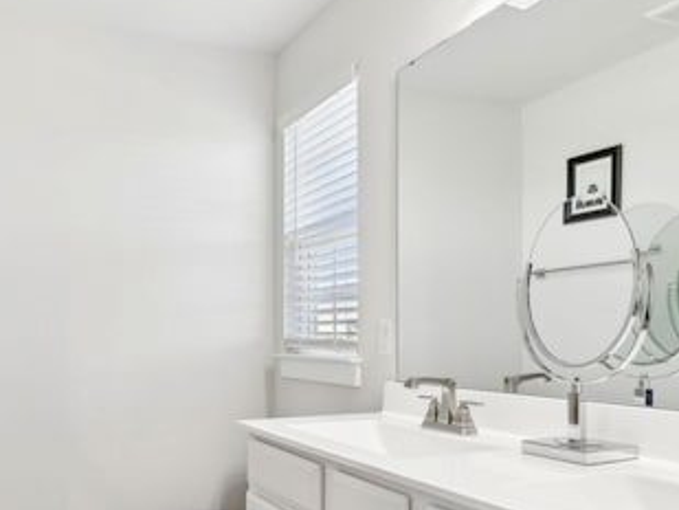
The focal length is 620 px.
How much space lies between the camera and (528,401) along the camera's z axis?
5.64 feet

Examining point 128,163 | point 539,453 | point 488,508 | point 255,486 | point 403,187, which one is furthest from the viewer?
point 128,163

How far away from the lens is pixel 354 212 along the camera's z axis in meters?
2.42

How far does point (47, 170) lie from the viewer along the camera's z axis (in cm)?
242

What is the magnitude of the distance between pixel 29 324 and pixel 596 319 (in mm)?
1972

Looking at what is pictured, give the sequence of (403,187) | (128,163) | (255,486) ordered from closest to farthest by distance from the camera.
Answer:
(255,486), (403,187), (128,163)

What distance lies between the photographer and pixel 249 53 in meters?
2.99

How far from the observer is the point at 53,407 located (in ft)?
7.61

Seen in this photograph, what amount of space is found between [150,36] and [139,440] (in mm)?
1751

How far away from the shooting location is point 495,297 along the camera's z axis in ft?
6.06

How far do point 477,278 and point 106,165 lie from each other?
1582mm

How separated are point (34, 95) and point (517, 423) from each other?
7.04ft

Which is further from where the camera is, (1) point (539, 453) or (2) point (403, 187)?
(2) point (403, 187)

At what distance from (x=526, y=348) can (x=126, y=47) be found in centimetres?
203

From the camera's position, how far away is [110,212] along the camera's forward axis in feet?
8.34

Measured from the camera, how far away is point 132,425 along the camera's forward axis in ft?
8.13

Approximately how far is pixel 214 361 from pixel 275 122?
3.80 ft

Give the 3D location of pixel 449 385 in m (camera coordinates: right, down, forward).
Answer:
(0.30, 0.37, 1.80)

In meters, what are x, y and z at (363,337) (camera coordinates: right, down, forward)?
(0.08, 0.31, 2.30)

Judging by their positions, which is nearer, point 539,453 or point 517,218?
point 539,453

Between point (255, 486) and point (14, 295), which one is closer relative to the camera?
point (255, 486)

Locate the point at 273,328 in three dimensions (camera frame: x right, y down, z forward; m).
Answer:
(-0.32, 0.35, 2.87)

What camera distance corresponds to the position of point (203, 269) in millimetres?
2733
